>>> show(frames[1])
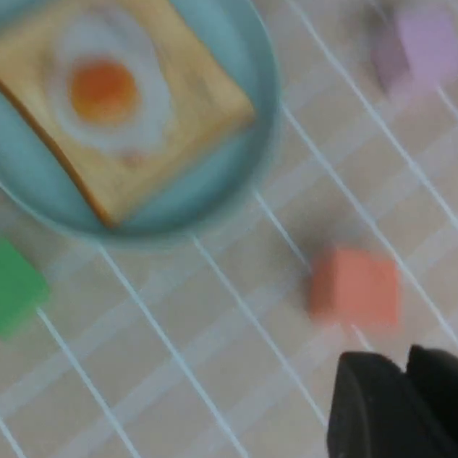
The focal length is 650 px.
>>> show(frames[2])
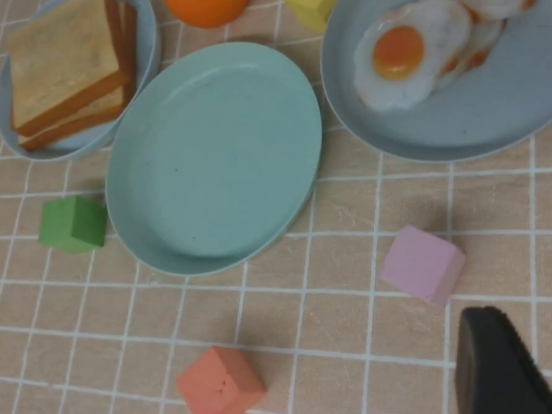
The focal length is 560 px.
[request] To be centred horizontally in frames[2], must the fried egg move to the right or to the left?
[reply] left
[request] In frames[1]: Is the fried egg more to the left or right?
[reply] left
